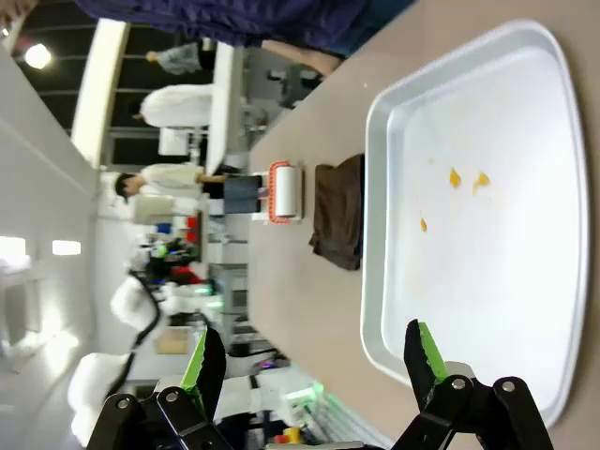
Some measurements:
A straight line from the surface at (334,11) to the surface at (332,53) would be 8 in long.
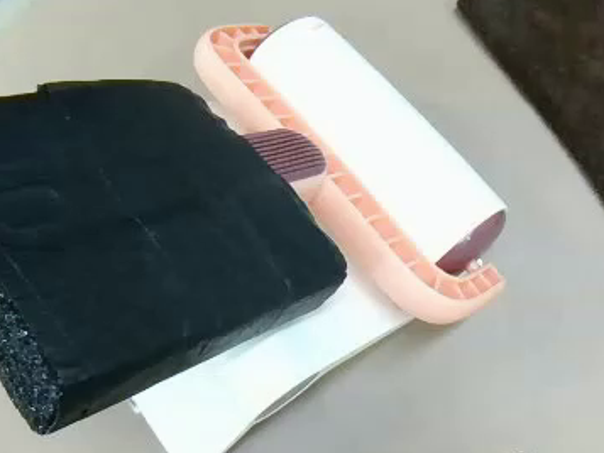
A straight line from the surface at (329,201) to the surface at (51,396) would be 5 in long.
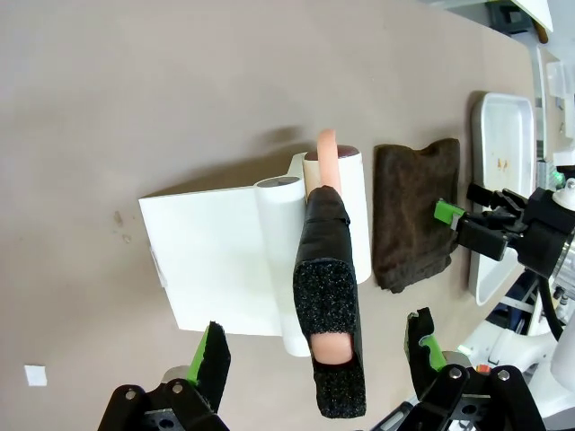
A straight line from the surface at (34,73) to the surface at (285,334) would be 9 in long.
